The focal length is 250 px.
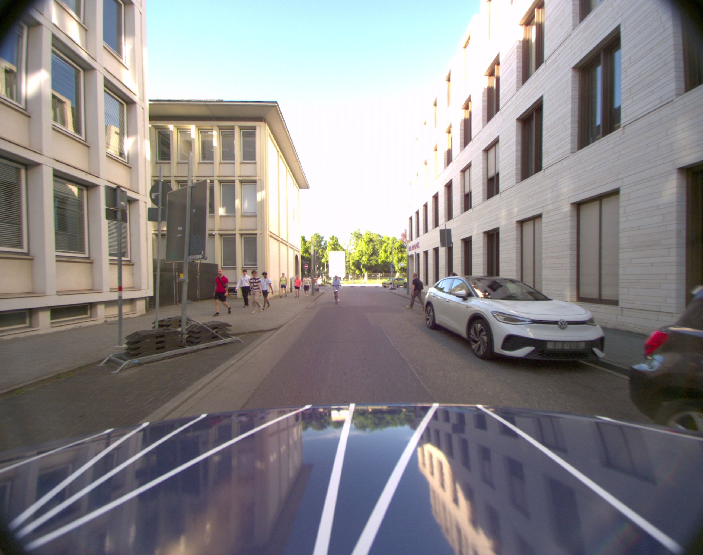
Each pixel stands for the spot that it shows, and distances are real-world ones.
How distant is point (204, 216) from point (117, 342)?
3.90 meters

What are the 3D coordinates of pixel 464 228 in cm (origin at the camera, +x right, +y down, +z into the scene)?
(642, -300, 1424)

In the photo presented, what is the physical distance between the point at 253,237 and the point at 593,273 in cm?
1567

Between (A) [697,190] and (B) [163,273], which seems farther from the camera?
(B) [163,273]

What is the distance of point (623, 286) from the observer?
6.07 metres

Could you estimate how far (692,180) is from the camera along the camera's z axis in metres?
5.00

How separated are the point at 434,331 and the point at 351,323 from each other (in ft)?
10.1

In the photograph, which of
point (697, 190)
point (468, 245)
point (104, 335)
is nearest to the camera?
point (697, 190)

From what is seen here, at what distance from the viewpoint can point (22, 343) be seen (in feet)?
17.6

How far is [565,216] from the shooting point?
768 cm

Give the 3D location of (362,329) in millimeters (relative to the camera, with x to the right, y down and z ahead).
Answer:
(317, 1580, 7871)

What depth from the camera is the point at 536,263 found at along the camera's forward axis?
9.18 m

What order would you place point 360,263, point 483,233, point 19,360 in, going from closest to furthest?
1. point 19,360
2. point 483,233
3. point 360,263

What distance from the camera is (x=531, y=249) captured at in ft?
30.9

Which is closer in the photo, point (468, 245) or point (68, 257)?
point (68, 257)

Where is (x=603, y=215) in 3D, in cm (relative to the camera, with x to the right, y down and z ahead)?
(687, -178, 677)

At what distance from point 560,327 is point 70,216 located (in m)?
11.3

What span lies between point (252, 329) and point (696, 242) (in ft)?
35.4

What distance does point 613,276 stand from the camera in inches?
257

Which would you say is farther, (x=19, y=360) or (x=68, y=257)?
(x=68, y=257)

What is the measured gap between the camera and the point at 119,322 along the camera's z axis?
7673 mm

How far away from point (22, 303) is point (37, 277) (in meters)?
0.66

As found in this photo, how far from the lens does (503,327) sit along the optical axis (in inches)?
166
